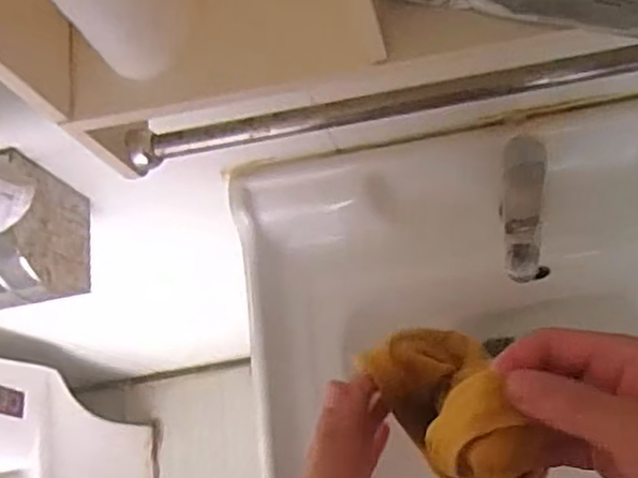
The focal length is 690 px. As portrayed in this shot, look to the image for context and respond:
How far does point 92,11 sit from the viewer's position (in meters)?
0.433

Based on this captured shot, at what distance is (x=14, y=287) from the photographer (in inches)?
26.61

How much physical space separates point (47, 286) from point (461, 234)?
1.371 ft

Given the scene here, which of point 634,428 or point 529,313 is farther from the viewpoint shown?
point 529,313

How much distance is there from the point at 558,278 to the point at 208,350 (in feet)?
3.426

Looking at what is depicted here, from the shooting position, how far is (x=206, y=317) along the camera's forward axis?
5.293 ft

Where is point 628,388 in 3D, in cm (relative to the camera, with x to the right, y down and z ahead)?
(13.7, 6.6, 28.1)

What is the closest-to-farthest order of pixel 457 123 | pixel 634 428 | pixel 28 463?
pixel 634 428, pixel 457 123, pixel 28 463

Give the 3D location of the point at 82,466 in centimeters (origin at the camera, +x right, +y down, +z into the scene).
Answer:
(-40.7, 40.5, 126.4)

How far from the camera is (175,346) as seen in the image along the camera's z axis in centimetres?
157.4

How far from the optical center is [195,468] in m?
1.506

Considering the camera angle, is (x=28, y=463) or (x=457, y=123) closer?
(x=457, y=123)

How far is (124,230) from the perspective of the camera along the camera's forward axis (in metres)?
1.473

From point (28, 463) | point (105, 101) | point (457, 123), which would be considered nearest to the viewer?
point (105, 101)

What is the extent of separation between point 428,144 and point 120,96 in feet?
1.087

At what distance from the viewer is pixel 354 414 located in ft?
1.303

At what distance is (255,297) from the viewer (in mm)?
745

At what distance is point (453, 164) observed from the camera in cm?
73.5

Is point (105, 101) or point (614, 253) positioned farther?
point (614, 253)

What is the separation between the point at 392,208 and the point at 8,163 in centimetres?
36.3

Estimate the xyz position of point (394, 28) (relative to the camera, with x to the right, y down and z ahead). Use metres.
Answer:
(0.052, -0.138, 0.467)

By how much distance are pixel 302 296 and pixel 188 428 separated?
0.883m

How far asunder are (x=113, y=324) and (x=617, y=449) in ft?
4.308
